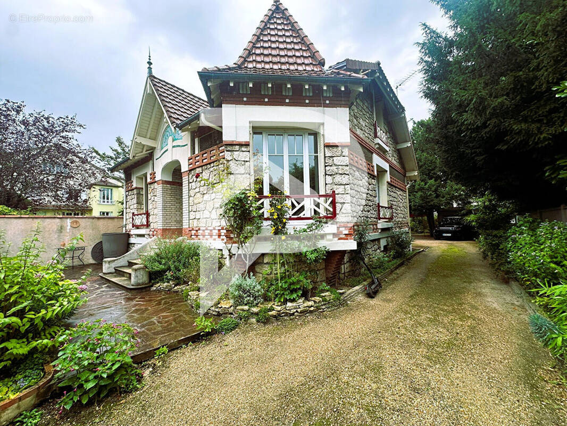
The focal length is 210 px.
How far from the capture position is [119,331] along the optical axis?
8.94 feet

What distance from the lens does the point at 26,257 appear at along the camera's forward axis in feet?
10.0

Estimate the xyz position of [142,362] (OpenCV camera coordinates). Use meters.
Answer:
(-2.02, 2.14, 3.02)

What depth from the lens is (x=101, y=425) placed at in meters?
2.12

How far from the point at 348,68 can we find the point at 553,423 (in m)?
8.53

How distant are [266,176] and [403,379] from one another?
4308 mm

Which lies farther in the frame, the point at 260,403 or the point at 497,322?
the point at 497,322

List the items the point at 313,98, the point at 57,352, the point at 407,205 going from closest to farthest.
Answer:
the point at 57,352 → the point at 313,98 → the point at 407,205

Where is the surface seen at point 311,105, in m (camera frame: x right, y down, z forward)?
(0.69, -2.66, 5.22)

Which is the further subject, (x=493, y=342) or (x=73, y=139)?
(x=73, y=139)

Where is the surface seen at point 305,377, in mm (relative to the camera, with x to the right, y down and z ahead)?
(269, 2058, 2639)

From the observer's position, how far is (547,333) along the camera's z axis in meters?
2.73

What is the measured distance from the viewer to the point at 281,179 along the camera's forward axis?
519 centimetres

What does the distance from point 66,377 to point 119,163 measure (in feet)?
34.4

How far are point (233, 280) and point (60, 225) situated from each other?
10.3 m

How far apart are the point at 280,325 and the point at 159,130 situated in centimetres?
897

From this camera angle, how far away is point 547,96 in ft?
13.3

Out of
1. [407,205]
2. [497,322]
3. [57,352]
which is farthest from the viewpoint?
[407,205]

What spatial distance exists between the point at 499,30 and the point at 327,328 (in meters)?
6.96

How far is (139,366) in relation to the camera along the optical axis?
296 cm

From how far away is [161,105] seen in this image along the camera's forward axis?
24.0 feet

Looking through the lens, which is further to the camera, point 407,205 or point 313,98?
point 407,205

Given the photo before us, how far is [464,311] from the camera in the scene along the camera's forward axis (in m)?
4.32
